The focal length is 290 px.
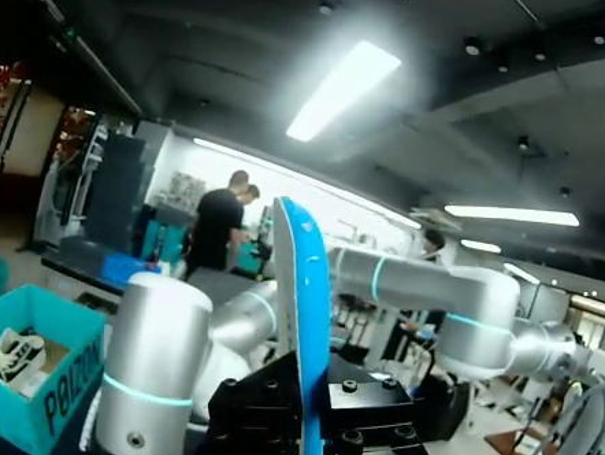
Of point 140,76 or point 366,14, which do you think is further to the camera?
point 140,76

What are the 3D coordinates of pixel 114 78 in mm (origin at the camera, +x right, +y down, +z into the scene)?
(-2617, -2137, 3019)

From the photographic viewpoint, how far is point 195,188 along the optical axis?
14.196ft

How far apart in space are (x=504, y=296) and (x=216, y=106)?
4.779 m

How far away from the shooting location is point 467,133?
8.730 ft

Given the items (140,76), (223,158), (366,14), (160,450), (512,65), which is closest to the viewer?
(160,450)

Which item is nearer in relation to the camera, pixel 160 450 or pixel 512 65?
pixel 160 450

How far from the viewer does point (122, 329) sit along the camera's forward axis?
22.4 cm

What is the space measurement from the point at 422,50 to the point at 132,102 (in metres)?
4.063

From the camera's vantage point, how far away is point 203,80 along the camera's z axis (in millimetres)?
3603

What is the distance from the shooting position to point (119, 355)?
21.1 cm

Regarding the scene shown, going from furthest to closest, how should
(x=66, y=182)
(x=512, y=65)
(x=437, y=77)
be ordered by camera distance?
1. (x=66, y=182)
2. (x=437, y=77)
3. (x=512, y=65)

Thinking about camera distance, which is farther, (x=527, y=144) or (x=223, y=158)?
(x=223, y=158)

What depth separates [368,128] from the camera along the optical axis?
3363 millimetres

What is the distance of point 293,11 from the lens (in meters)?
2.025

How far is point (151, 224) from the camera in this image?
1.864 meters

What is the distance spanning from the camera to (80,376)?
45.0cm

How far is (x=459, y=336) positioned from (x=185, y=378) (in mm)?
406

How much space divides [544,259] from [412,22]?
15.310ft

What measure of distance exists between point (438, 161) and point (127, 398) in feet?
13.068

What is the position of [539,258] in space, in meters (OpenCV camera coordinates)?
(4.347, 0.459, 3.966)

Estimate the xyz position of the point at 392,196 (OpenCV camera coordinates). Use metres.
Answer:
(1.533, -0.544, 4.793)

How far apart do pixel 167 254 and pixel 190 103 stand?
3.461 meters
